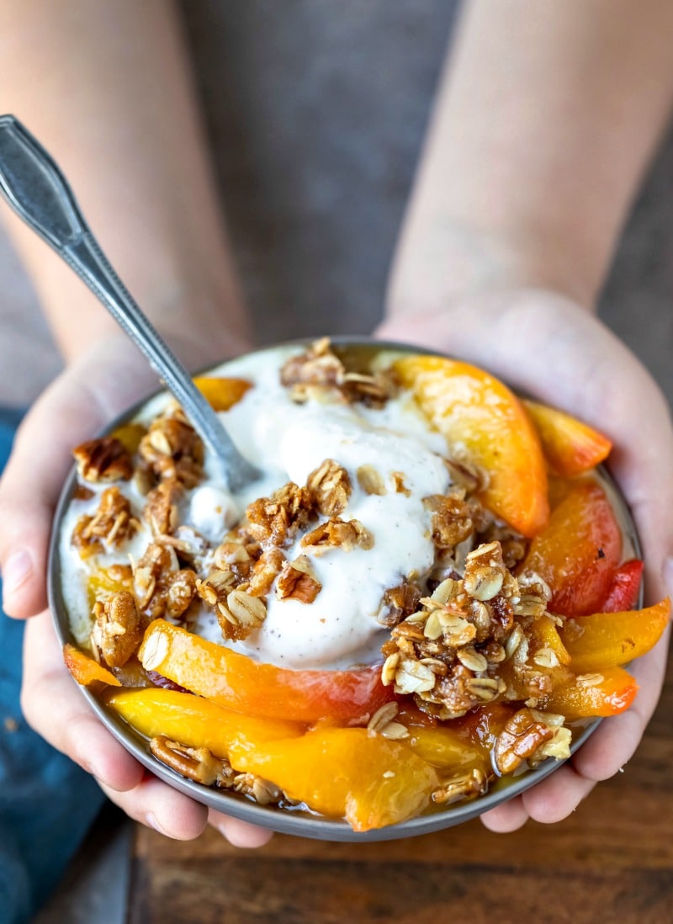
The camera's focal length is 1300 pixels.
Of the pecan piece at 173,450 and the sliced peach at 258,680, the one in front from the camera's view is the sliced peach.
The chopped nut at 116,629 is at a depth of 33.7cm.
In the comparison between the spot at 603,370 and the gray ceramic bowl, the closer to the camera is the gray ceramic bowl.
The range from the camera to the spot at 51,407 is 43.2cm.
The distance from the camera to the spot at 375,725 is 32.7cm.
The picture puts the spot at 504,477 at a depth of 37.0cm.
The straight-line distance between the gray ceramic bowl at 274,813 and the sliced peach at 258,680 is 3.3cm.
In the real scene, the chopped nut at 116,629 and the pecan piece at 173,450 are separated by 6.2cm, point to point.
